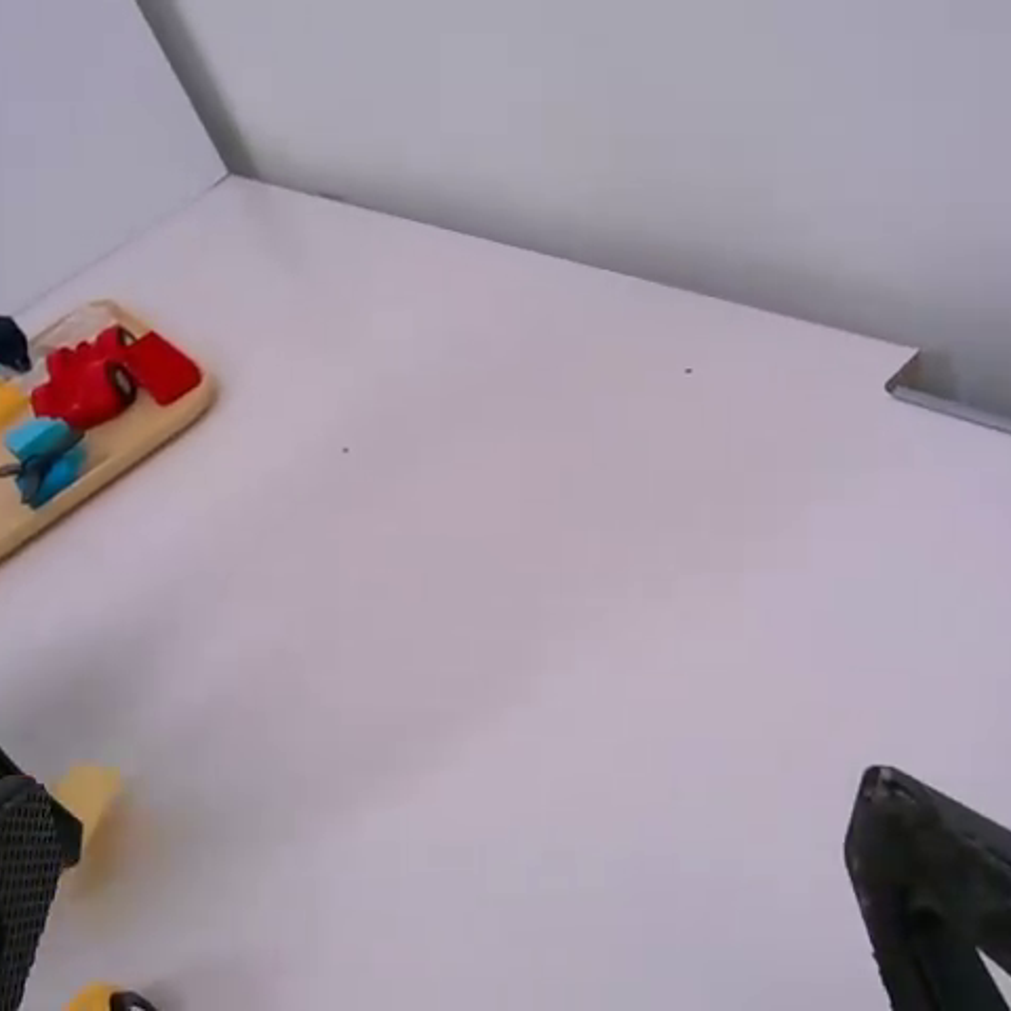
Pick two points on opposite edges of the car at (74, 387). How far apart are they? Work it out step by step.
Actual size ≈ 6.5 cm
Edge pixels: (31, 405), (127, 366)
Size in the image = √((127 - 31)² + (405 - 366)²) = 104 px
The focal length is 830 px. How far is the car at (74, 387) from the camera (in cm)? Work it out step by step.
Distance from the camera = focal length × actual size / size in the image = 830 × 6.5 / 104 = 51.9 cm
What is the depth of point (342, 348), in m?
0.512
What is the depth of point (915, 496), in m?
0.291
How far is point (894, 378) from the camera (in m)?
0.334
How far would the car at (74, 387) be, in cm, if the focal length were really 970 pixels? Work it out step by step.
Distance from the camera = focal length × actual size / size in the image = 970 × 6.5 / 104 = 60.6 cm
